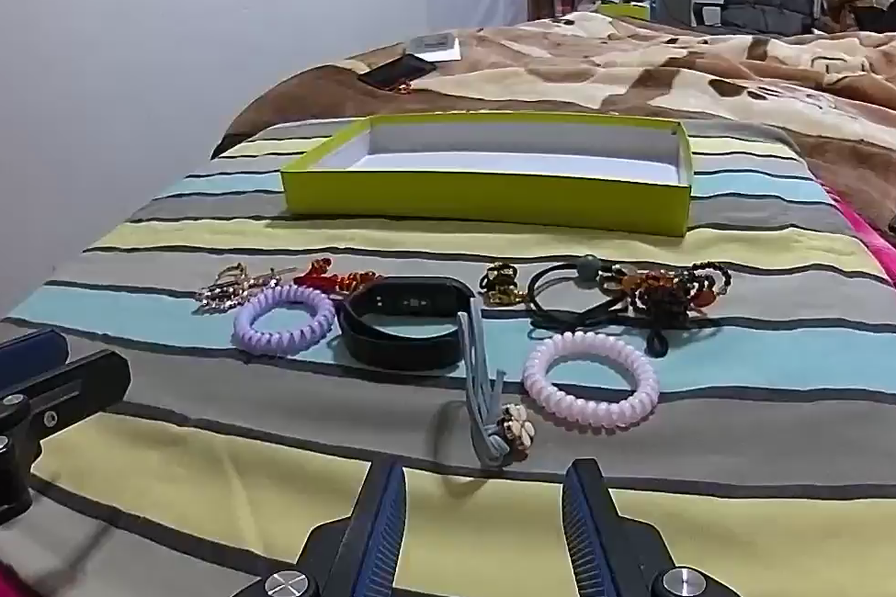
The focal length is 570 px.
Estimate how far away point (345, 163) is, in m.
0.457
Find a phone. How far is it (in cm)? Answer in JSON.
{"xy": [389, 76], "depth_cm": 100.0}
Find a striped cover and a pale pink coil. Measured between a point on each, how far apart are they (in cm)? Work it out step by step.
Striped cover: at (807, 462), depth ≈ 17.4 cm
Pale pink coil: at (552, 399), depth ≈ 20.7 cm
Offset across the image ≈ 9.2 cm
Depth offset = 20.7 - 17.4 = 3.3 cm
Straight-line distance = √(offset across the image² + depth offset²) = √(9.2² + 3.3²) = 9.8 cm
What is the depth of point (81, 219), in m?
1.291
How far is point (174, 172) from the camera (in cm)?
148.3
